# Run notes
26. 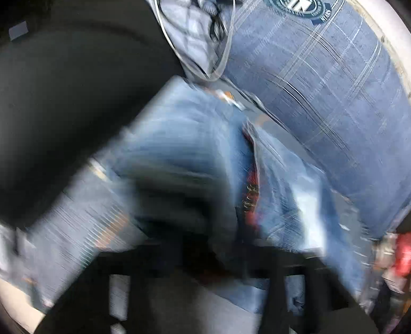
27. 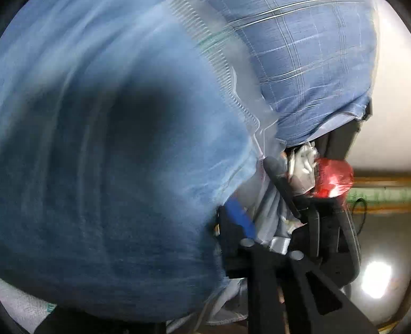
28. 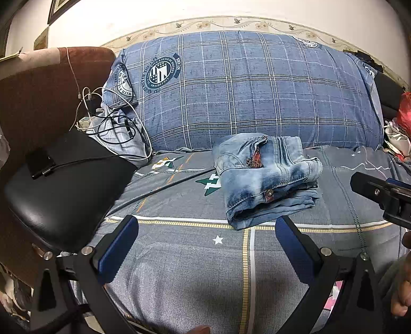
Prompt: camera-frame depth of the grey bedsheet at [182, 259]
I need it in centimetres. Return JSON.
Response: {"value_cm": 21.4}

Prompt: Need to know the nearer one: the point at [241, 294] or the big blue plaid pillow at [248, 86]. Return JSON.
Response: {"value": "point at [241, 294]"}

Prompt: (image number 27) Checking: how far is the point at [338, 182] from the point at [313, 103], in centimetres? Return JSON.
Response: {"value_cm": 35.6}

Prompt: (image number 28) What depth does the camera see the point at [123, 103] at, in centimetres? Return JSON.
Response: {"value_cm": 48.2}

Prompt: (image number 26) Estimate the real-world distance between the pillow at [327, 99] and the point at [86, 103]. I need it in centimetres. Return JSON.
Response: {"value_cm": 43.6}

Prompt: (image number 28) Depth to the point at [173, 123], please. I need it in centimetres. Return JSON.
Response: {"value_cm": 51.8}

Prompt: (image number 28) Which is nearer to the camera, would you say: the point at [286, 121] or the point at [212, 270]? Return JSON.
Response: {"value": "point at [212, 270]"}

